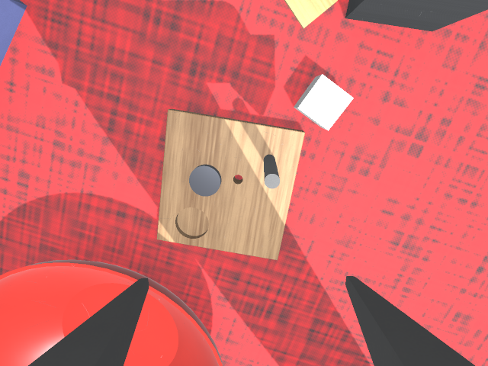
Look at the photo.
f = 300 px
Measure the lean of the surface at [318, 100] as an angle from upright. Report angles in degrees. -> 90°.
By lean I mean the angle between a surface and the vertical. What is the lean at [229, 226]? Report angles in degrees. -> 90°.
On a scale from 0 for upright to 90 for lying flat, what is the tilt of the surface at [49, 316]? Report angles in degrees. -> 54°.
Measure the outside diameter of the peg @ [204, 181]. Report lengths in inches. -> 1.0 in.
